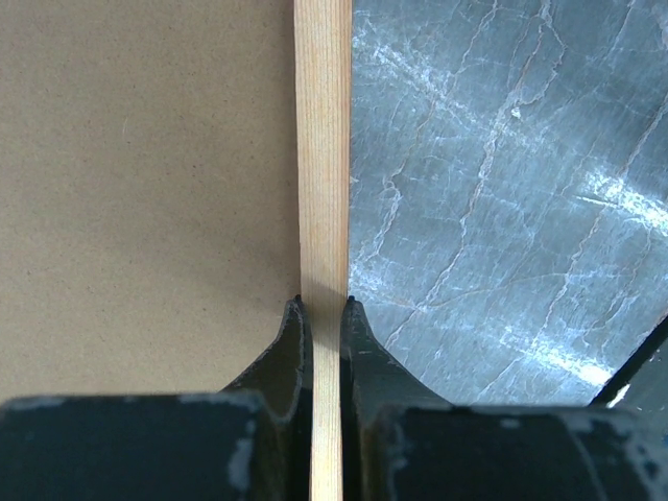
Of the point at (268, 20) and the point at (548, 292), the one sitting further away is the point at (548, 292).
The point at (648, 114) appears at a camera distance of 0.207 m.
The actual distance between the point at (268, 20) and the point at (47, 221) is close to 0.098 m.
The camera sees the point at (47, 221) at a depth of 0.151 m.
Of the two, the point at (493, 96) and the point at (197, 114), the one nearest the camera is the point at (197, 114).
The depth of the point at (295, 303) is 0.135 m.
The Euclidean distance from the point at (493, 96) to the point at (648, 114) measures 0.078 m.
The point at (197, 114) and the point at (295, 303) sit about 0.067 m from each other.
